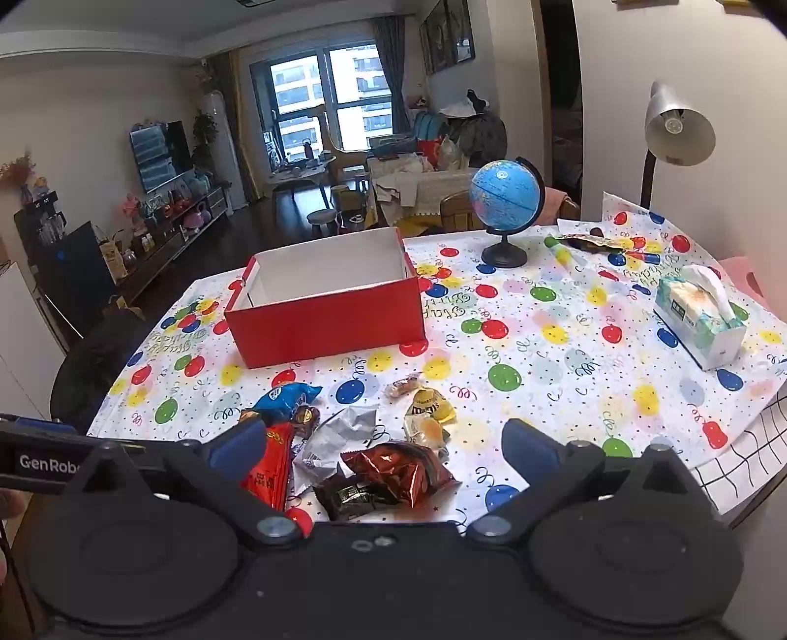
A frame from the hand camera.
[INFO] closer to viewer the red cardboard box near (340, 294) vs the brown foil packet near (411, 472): The brown foil packet
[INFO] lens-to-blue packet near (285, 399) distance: 17.1 in
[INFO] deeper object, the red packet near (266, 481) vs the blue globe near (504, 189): The blue globe
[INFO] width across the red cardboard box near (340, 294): 11.0 in
